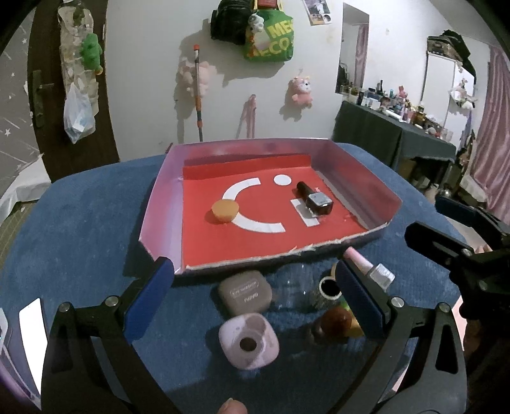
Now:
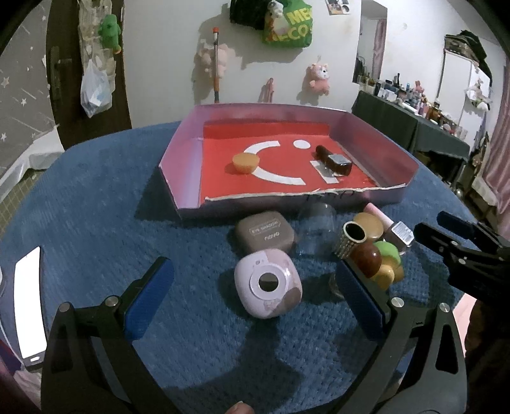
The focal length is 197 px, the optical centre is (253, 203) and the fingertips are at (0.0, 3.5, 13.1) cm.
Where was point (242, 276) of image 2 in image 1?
[225, 340]
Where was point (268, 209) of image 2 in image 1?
[247, 269]
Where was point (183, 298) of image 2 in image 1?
[176, 353]
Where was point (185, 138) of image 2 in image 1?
[165, 182]
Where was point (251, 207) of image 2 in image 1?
[231, 268]
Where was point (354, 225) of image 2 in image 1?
[330, 281]
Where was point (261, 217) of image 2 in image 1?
[240, 278]
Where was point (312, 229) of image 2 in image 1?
[291, 282]
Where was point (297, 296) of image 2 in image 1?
[274, 353]
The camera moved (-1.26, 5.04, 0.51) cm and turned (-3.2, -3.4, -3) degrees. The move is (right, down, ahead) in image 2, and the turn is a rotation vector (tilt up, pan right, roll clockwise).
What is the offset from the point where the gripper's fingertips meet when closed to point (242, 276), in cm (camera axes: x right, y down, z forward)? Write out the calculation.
In image 1: (225, 340)
Lens distortion: too large to triangulate
Depth ≈ 13.3 cm
Right of the camera ≈ -0.8 cm
Down from the camera ≈ 5.2 cm
From the fingertips = (right, down, depth) − fingertips = (-0.8, 5.2, 13.3) − (0.0, 3.5, 13.1) = (-0.8, 1.7, 0.2) cm
Between the fingers? maybe
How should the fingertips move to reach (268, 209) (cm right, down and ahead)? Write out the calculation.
In image 1: (247, 269)
Lens distortion: small
Corrected for the turn = (247, 269) rotated by (3.2, 3.4, 3) degrees = (256, 257)
Parallax in y = 257 − 209 = 48 px
Pixels from centre = 257 − 203 = 54 px
Depth = (focal length × move down − pixels from centre × move ahead) / parallax = (197 × 5.04 − 54 × 0.51) / 48 = (992.88 − 27.54) / 48 = 965.34 / 48 = 20.1 cm
Right of the camera = (x − centre x) × depth / focal length = (268 − 253) × 20.1 / 197 = 1.5 cm
Down from the camera = (y − centre y) × depth / focal length = (209 − 203) × 20.1 / 197 = 0.6 cm
From the fingertips = (right, down, depth) − fingertips = (1.5, 0.6, 20.1) − (0.0, 3.5, 13.1) = (1.5, -2.9, 7.0) cm
Between the fingers? no
